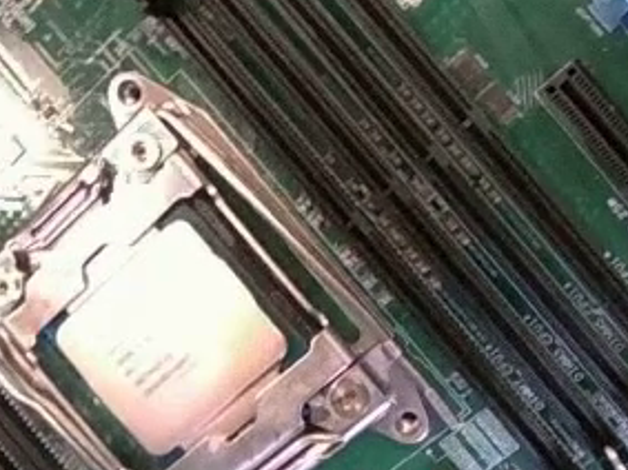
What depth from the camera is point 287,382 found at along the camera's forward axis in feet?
0.609

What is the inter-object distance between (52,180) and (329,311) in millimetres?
70

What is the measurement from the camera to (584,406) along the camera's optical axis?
0.179 metres

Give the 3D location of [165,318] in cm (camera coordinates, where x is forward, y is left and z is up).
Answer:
(18.9, 3.3, -1.8)

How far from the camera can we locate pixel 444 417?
0.599 ft

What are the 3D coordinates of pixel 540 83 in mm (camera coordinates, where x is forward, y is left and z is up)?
(181, -45, 30)

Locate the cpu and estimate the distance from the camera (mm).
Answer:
(167,338), 189 mm

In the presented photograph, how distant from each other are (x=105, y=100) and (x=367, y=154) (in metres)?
0.060

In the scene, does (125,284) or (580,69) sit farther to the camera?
(125,284)

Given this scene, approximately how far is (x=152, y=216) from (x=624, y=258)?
9.8 centimetres

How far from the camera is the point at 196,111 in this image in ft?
0.625

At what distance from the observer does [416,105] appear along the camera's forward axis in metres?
0.183

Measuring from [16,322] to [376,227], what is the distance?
8.5cm

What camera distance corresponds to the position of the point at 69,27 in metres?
0.195

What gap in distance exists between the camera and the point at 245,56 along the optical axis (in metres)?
0.189

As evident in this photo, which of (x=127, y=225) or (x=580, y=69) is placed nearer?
(x=580, y=69)

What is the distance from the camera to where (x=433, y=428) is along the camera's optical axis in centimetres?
18.9
